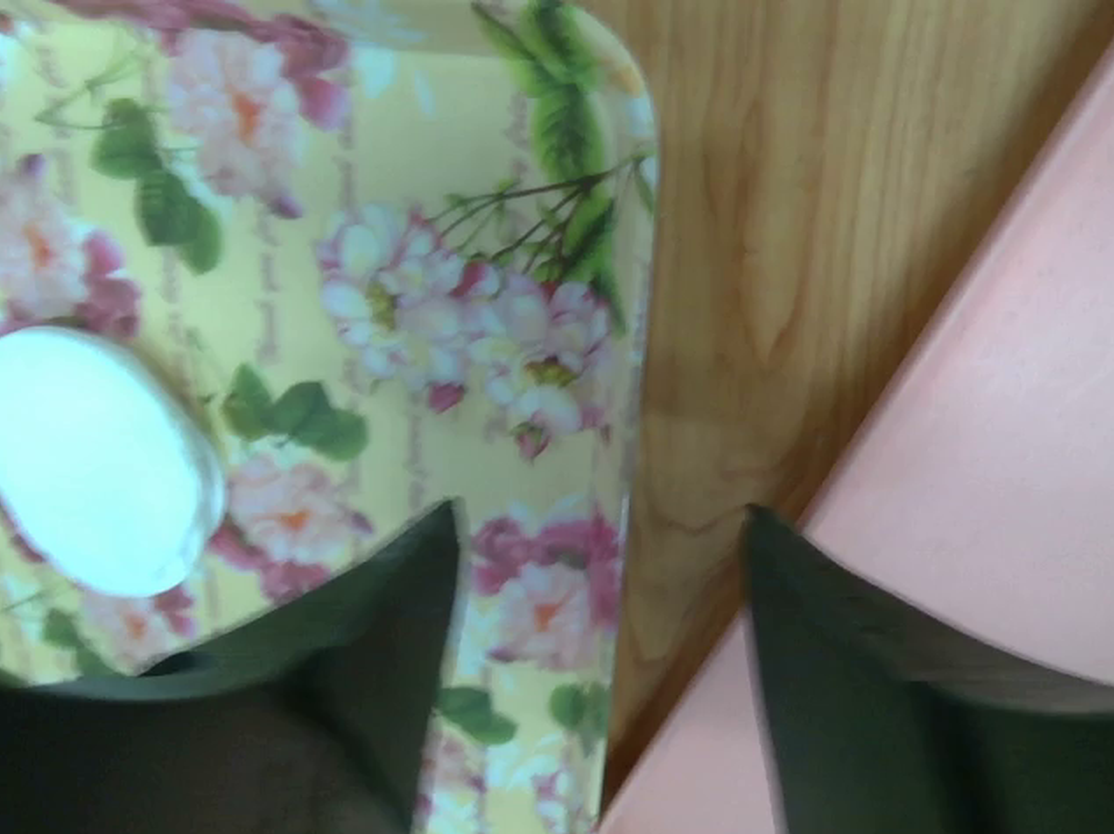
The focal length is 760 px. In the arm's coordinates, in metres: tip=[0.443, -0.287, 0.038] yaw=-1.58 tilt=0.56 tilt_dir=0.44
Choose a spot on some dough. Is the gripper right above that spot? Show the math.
Dough: pixel (102, 464)
Going straight down, the gripper lands at: (627, 475)
Offset right in the image ≈ -0.129 m
Offset up in the image ≈ -0.008 m
Image right, in the arm's axes = (cos(yaw), sin(yaw)) = (cos(-1.58), sin(-1.58)) = (-0.009, -1.000)
Image up, in the arm's axes = (-sin(yaw), cos(yaw)) = (1.000, -0.009)
Move = offset right * image right + offset up * image up = -0.129 * (-0.009, -1.000) + (-0.008) * (1.000, -0.009) = (-0.007, 0.129) m
Goal = tip + move = (0.443, -0.287) + (-0.007, 0.129) = (0.436, -0.158) m
Length of the move = sqrt((-0.007)^2 + 0.129^2) = 0.129 m
Lined up (within 0.02 m)? 0.129 >= 0.02, so no
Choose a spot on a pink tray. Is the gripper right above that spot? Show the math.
Pink tray: pixel (1086, 492)
Going straight down, the gripper lands at: (627, 475)
Offset right in the image ≈ 0.091 m
Offset up in the image ≈ 0.008 m, ignoring height (the point only appears below the landing spot because of the viewpoint)
Image right, in the arm's axes = (cos(yaw), sin(yaw)) = (cos(-1.58), sin(-1.58)) = (-0.009, -1.000)
Image up, in the arm's axes = (-sin(yaw), cos(yaw)) = (1.000, -0.009)
Move = offset right * image right + offset up * image up = 0.091 * (-0.009, -1.000) + 0.008 * (1.000, -0.009) = (0.007, -0.091) m
Goal = tip + move = (0.443, -0.287) + (0.007, -0.091) = (0.450, -0.378) m
Length of the move = sqrt(0.007^2 + (-0.091)^2) = 0.091 m
Lined up (within 0.02 m)? 0.091 >= 0.02, so no
